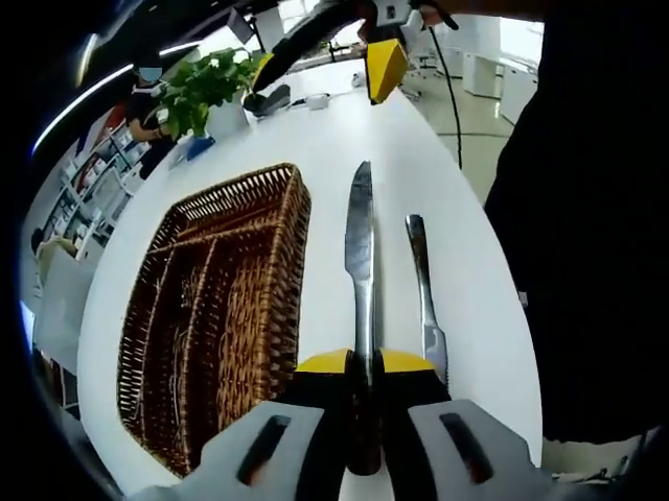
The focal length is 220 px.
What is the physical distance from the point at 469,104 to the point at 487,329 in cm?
302.1

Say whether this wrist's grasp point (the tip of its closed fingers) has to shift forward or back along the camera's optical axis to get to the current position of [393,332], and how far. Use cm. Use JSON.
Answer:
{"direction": "forward", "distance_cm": 4.2}

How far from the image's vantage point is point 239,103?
19.43 inches

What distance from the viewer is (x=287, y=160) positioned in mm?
342

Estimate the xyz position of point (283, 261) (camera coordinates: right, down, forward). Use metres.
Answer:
(-0.059, 0.004, 0.177)

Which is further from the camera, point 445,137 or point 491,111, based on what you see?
point 491,111

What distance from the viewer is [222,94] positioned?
0.396 meters

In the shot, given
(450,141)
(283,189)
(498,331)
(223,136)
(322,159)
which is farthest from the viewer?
(450,141)

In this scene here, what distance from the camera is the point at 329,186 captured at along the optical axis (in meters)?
0.278

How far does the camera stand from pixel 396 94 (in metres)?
0.473

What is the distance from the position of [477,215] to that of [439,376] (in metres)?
0.170

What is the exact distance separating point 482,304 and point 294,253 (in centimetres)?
17.4

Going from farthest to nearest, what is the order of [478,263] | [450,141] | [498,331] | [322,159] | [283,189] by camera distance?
[450,141], [322,159], [283,189], [478,263], [498,331]

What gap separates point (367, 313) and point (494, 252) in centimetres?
14.9

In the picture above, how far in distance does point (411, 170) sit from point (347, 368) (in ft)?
0.841

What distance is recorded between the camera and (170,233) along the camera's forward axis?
268mm

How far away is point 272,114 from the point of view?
0.550 m

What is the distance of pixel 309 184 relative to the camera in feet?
0.945

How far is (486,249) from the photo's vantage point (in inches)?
7.49

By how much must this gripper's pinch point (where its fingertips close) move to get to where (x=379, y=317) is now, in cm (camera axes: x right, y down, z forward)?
(2.3, -0.1, 5.1)

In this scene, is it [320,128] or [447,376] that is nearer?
[447,376]

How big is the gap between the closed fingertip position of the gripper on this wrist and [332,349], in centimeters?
5.1

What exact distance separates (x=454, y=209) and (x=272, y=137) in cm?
42.4

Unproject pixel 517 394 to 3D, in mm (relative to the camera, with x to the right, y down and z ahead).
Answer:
(130, 109, 114)

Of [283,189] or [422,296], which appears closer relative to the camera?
[422,296]

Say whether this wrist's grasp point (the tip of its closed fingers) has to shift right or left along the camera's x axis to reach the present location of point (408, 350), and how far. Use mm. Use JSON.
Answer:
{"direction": "right", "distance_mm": 44}

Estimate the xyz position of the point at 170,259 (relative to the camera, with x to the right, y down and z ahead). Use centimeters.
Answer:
(-22.7, 0.3, 20.2)
